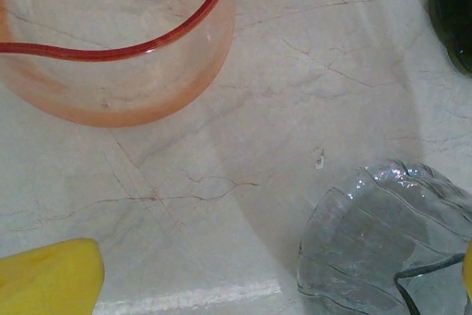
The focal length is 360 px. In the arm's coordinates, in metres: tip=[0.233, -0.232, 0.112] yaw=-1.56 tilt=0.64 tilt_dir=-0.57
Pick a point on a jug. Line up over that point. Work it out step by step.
Jug: at (113, 3)
Where the gripper would land: (210, 203)
Error right in the image: about -0.046 m
Error up in the image: about 0.095 m
Image right, in the arm's axes = (cos(yaw), sin(yaw)) = (cos(-1.56), sin(-1.56)) = (0.011, -1.000)
Image up, in the arm's axes = (-sin(yaw), cos(yaw)) = (1.000, 0.011)
Move = error right * image right + error up * image up = -0.046 * (0.011, -1.000) + 0.095 * (1.000, 0.011) = (0.094, 0.047) m
New position = tip + move = (0.233, -0.232) + (0.094, 0.047) = (0.327, -0.185) m
Length of the move = sqrt(0.094^2 + 0.047^2) = 0.105 m
Lined up before the move (within 0.02 m)? 0.105 >= 0.02, so no
